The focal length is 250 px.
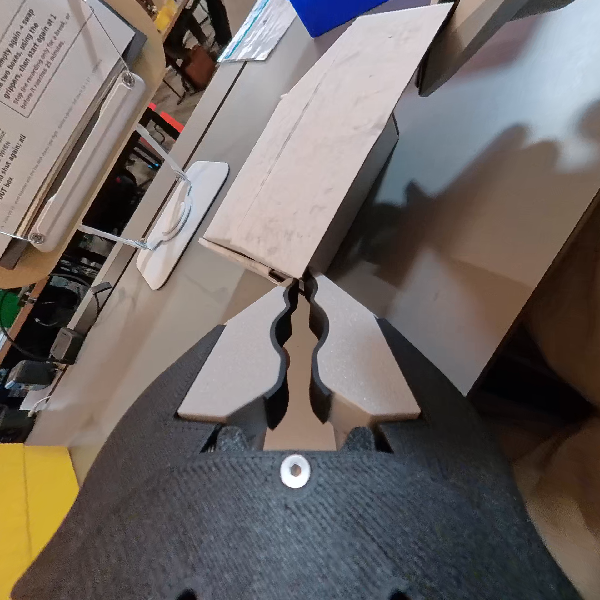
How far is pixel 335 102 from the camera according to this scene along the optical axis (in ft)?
0.455

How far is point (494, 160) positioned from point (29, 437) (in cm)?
84.0

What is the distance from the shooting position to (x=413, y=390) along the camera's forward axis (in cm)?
7.1

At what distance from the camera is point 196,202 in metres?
0.403

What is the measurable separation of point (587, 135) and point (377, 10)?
298mm

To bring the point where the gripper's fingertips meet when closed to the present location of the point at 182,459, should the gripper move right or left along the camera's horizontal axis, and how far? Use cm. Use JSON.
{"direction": "left", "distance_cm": 2.6}

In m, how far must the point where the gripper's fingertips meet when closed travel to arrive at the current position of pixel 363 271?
0.056

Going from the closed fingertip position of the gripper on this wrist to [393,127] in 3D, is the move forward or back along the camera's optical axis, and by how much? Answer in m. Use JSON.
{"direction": "forward", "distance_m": 0.044}

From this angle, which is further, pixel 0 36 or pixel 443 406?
pixel 0 36

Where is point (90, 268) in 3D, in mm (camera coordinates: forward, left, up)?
(2297, 1915, 289)

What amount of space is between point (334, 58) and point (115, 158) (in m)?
0.270

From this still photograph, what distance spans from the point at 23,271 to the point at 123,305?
17.8 cm

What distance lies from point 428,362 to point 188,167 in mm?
568

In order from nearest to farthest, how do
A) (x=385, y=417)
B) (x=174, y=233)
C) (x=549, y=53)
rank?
(x=385, y=417) < (x=549, y=53) < (x=174, y=233)

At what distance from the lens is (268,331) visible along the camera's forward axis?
3.59 inches

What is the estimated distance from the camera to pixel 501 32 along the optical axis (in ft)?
0.599

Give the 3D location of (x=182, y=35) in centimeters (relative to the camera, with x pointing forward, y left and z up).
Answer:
(342.5, 160.5, 359.9)

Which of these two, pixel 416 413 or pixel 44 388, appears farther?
pixel 44 388

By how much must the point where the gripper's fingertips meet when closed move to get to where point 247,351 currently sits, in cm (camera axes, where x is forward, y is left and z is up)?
(-6.9, 1.8, -3.1)

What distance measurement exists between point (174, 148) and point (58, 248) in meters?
0.441

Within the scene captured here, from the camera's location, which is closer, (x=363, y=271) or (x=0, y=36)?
(x=363, y=271)

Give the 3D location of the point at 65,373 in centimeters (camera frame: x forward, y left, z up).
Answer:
(51.8, 48.3, -15.2)

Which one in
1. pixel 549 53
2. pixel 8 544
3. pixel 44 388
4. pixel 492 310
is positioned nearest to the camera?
pixel 492 310

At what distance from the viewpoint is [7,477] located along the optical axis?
289 mm

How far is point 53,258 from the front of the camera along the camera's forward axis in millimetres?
286

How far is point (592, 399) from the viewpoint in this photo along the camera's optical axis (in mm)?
166

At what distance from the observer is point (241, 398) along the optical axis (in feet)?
0.224
